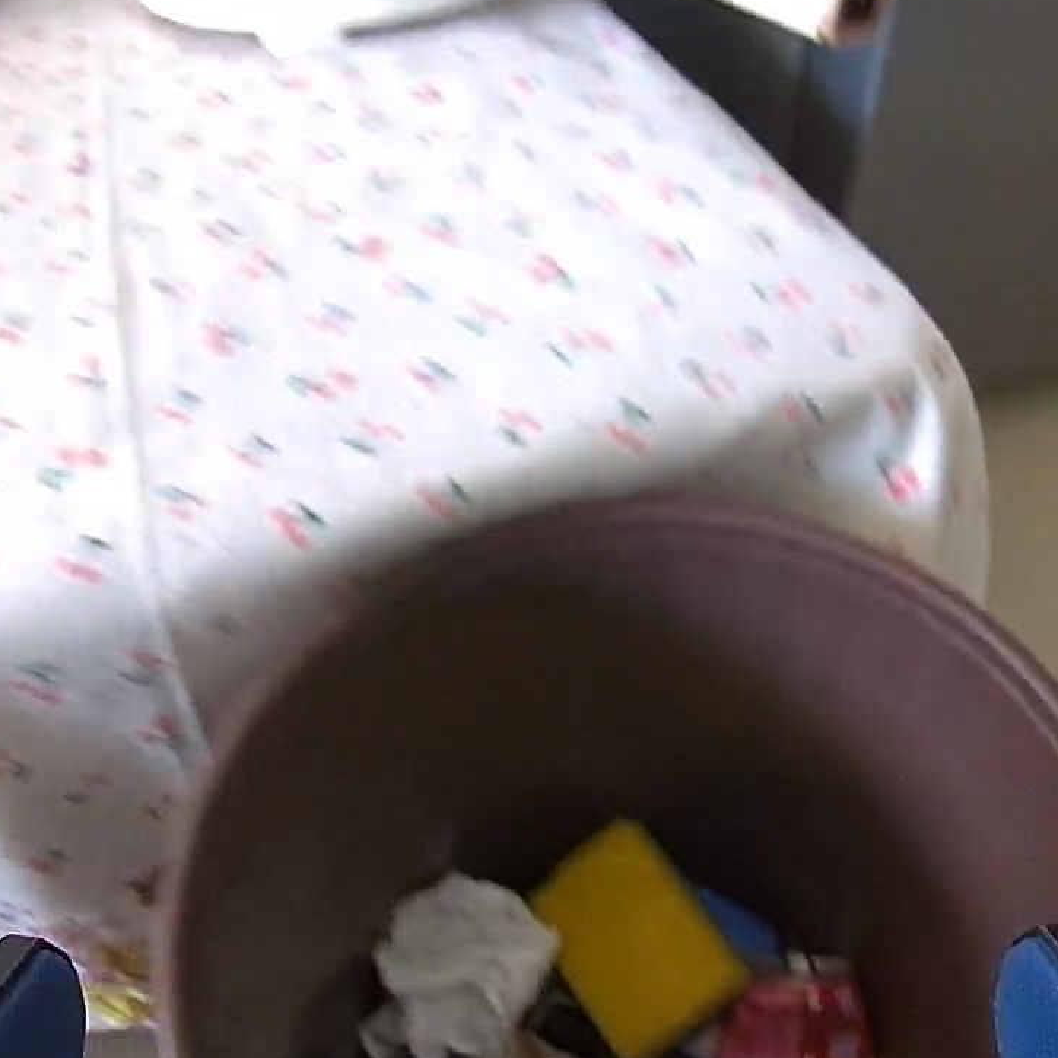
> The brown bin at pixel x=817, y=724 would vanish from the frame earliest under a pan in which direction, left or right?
left
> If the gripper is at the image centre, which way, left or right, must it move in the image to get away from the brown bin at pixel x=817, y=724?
left
